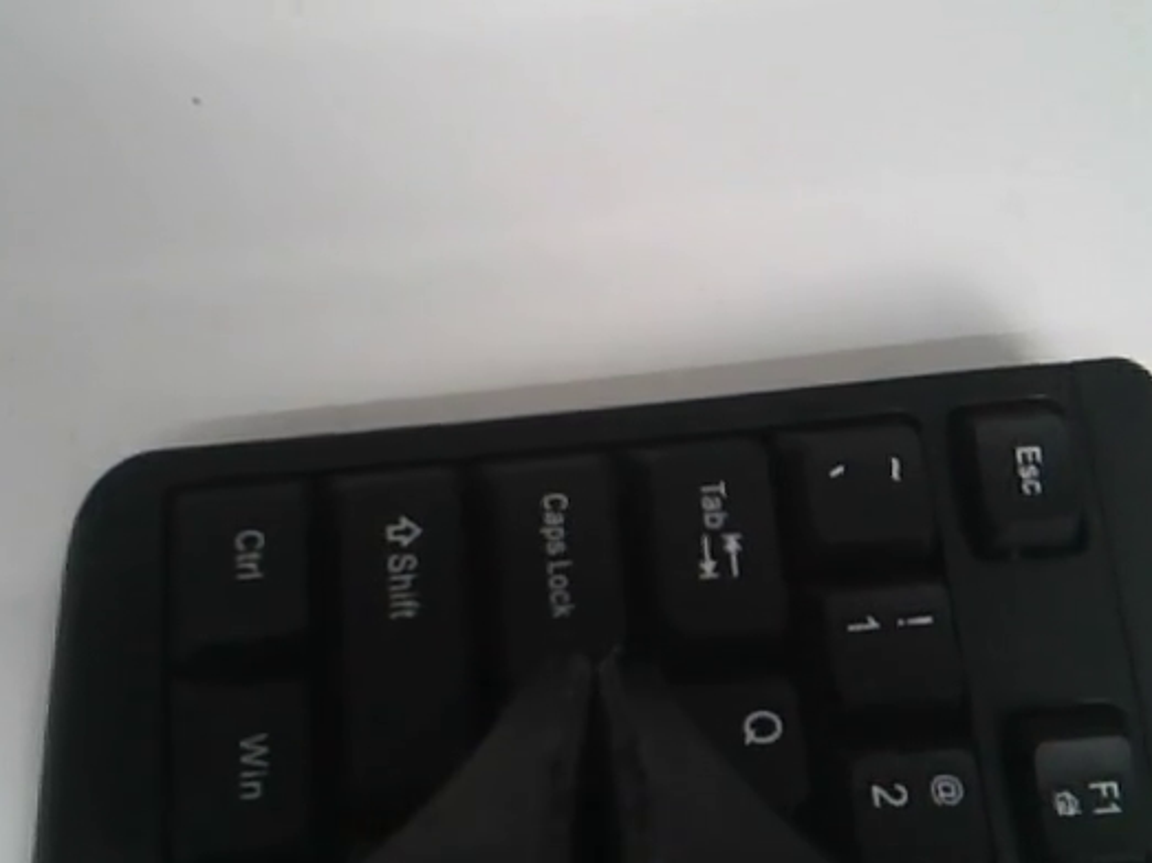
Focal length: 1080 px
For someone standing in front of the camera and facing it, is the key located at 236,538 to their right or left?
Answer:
Right.
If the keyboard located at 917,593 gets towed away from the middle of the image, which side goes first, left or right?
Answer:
Right.
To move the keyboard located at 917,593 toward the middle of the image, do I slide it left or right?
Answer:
Left.
